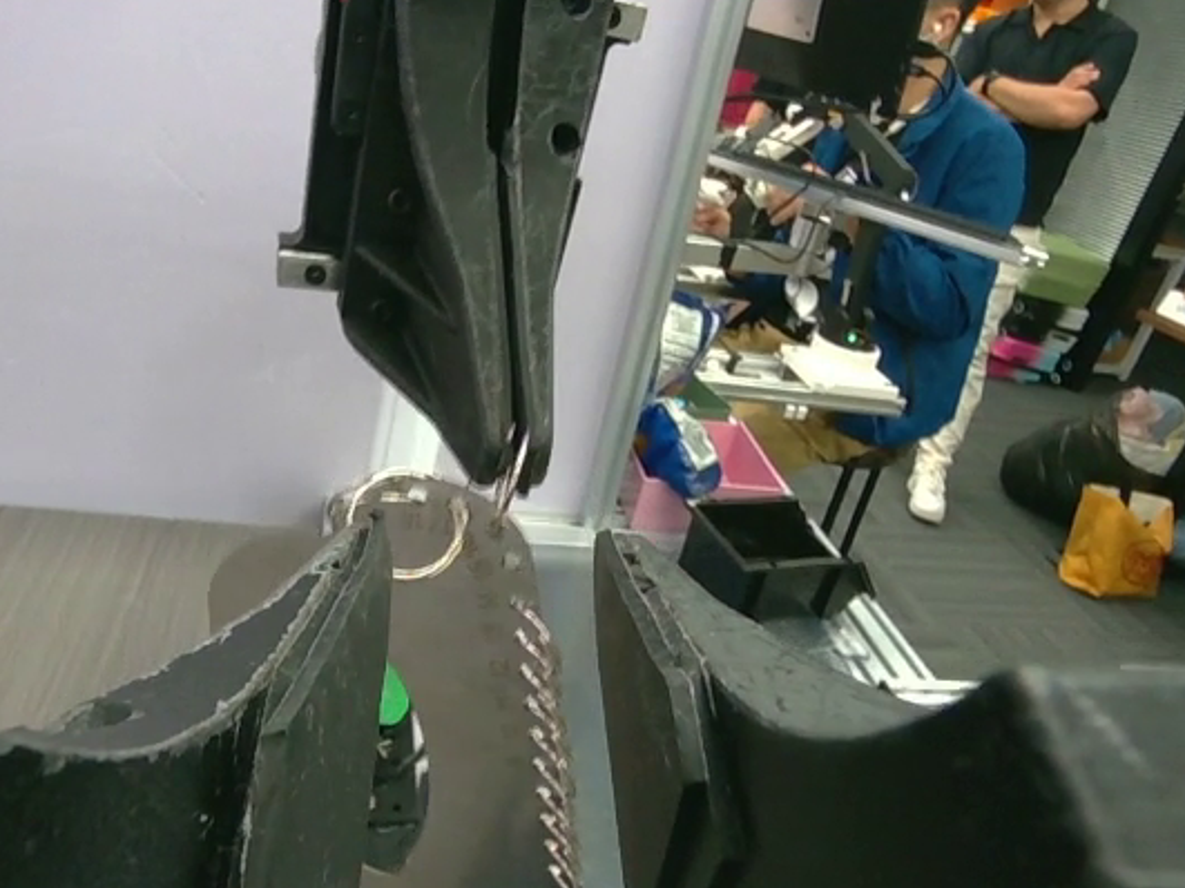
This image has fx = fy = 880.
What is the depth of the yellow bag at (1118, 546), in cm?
274.7
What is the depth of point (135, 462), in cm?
86.6
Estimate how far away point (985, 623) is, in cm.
238.2
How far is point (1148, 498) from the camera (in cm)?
267.1
